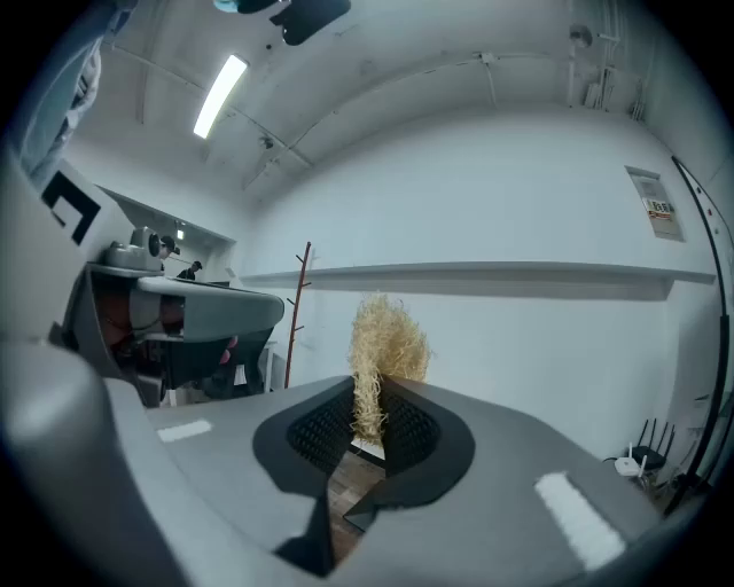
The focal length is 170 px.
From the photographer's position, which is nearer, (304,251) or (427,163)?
(427,163)

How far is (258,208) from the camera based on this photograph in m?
2.71

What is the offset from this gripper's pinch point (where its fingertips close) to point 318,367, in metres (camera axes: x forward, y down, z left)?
(1.270, 0.595, 0.425)

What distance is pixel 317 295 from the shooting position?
1.54 metres

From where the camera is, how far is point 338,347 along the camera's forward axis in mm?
1300

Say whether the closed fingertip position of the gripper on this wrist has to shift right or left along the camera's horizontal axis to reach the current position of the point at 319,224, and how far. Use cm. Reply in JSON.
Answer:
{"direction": "left", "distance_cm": 45.0}

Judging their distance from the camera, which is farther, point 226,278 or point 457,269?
point 226,278

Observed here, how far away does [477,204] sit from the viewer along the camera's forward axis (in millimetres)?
808

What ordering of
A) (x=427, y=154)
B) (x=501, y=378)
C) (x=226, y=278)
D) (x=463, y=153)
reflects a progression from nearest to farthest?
(x=501, y=378) < (x=463, y=153) < (x=427, y=154) < (x=226, y=278)

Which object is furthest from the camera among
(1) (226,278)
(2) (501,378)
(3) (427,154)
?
(1) (226,278)

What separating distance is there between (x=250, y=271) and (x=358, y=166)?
2007 millimetres

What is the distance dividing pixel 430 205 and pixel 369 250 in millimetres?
478

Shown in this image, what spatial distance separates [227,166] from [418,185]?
3.25 metres

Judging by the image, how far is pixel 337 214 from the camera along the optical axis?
1391 mm

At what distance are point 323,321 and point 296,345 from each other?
45.1cm

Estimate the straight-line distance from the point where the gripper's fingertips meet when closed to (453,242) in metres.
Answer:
0.93

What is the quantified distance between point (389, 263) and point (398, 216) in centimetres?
32.9

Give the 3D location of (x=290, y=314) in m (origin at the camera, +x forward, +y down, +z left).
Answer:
(1.690, 0.239, 0.807)

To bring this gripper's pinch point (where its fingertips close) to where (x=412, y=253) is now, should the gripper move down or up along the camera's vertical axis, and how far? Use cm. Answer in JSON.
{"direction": "up", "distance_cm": 27.0}

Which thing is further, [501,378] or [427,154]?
[427,154]

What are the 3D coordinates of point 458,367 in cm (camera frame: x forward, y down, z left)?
(84.4, 41.6, -48.9)

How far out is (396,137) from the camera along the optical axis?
1245mm

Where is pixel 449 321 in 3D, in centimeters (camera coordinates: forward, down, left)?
(91.9, 16.9, -45.2)

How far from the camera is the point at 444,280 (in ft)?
3.19

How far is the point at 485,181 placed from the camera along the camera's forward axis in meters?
0.80

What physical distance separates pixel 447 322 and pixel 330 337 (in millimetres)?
895

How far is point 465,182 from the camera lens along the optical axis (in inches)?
33.97
